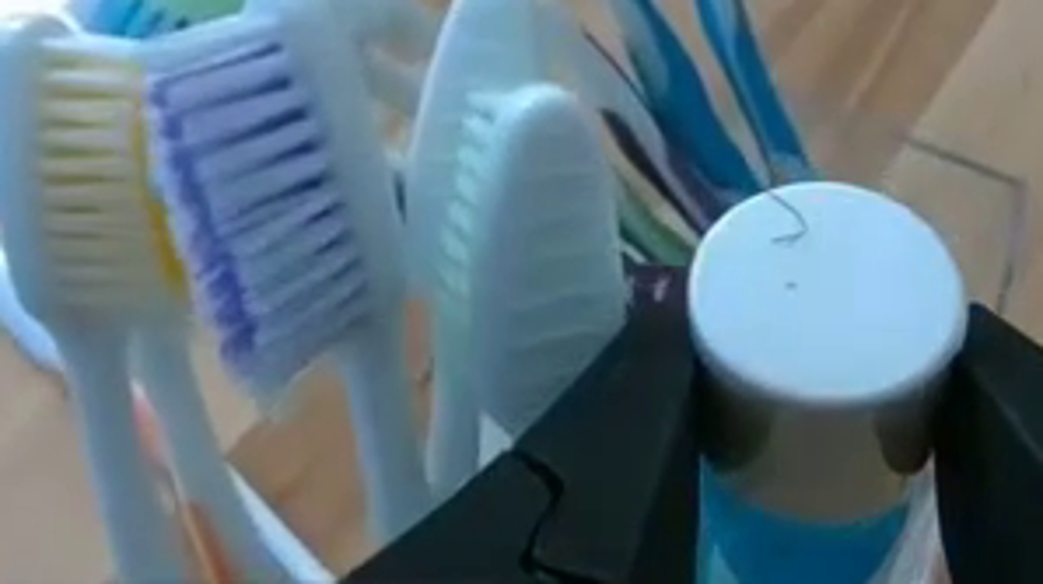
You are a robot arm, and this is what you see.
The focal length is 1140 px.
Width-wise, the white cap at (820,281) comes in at 2.0 cm.
